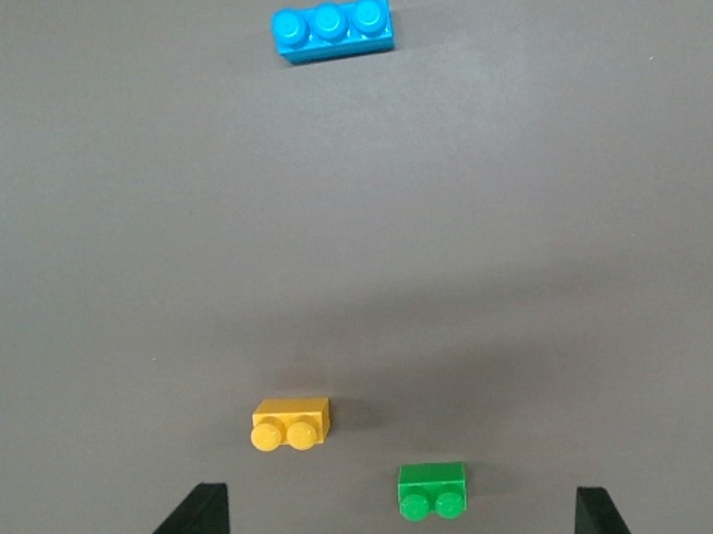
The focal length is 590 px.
The real width of the green brick near column 432, row 486 is roughly 0.06 m.
The distance from the green brick near column 432, row 486 to the yellow block near column 297, row 422 is 0.14 m.
A gripper closing on the yellow block near column 297, row 422 needs an opening of about 0.07 m.
